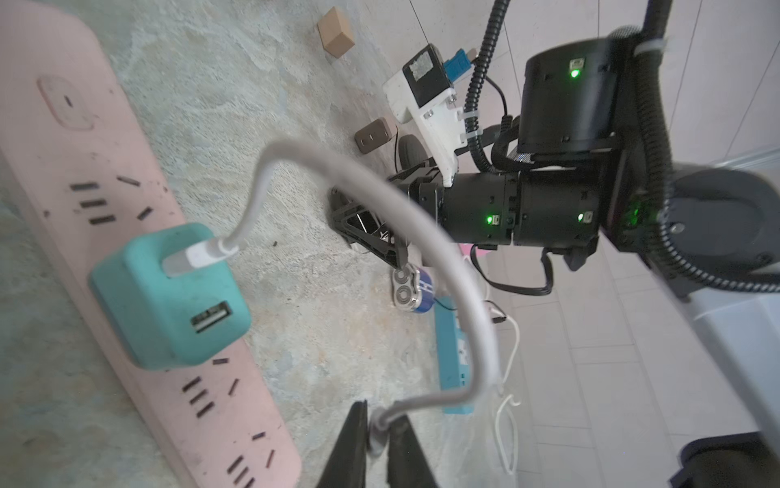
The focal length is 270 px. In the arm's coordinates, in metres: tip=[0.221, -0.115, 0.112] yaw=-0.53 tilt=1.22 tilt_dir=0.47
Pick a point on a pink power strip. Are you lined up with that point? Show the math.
Pink power strip: pixel (79, 170)
Spot straight below the gripper: (227, 407)
Error right in the image ~ -0.086 m
Error up in the image ~ 0.086 m
Image right, in the arm's axes = (cos(yaw), sin(yaw)) = (cos(-0.53), sin(-0.53)) = (0.863, -0.506)
Image up, in the arm's axes = (-sin(yaw), cos(yaw)) = (0.506, 0.863)
Move = error right * image right + error up * image up = -0.086 * (0.863, -0.506) + 0.086 * (0.506, 0.863) = (-0.031, 0.118) m
Target = tip + move = (0.221, -0.115) + (-0.031, 0.118) = (0.190, 0.003) m
Length of the move = sqrt((-0.031)**2 + 0.118**2) = 0.122 m
Lined up (within 0.02 m)? 0.122 >= 0.02, so no
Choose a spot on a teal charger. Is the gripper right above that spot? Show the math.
Teal charger: pixel (177, 319)
Spot straight below the gripper: (227, 407)
Error right in the image ~ -0.053 m
Error up in the image ~ 0.026 m
Image right, in the arm's axes = (cos(yaw), sin(yaw)) = (cos(-0.53), sin(-0.53)) = (0.863, -0.506)
Image up, in the arm's axes = (-sin(yaw), cos(yaw)) = (0.506, 0.863)
Move = error right * image right + error up * image up = -0.053 * (0.863, -0.506) + 0.026 * (0.506, 0.863) = (-0.033, 0.049) m
Target = tip + move = (0.221, -0.115) + (-0.033, 0.049) = (0.188, -0.066) m
Length of the move = sqrt((-0.033)**2 + 0.049**2) = 0.059 m
Lined up (within 0.02 m)? 0.059 >= 0.02, so no
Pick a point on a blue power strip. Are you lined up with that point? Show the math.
Blue power strip: pixel (451, 338)
Spot straight below the gripper: (227, 407)
Error right in the image ~ 0.304 m
Error up in the image ~ 0.075 m
Image right, in the arm's axes = (cos(yaw), sin(yaw)) = (cos(-0.53), sin(-0.53)) = (0.863, -0.506)
Image up, in the arm's axes = (-sin(yaw), cos(yaw)) = (0.506, 0.863)
Move = error right * image right + error up * image up = 0.304 * (0.863, -0.506) + 0.075 * (0.506, 0.863) = (0.300, -0.089) m
Target = tip + move = (0.221, -0.115) + (0.300, -0.089) = (0.521, -0.204) m
Length of the move = sqrt(0.300**2 + (-0.089)**2) = 0.313 m
Lined up (within 0.02 m)? 0.313 >= 0.02, so no
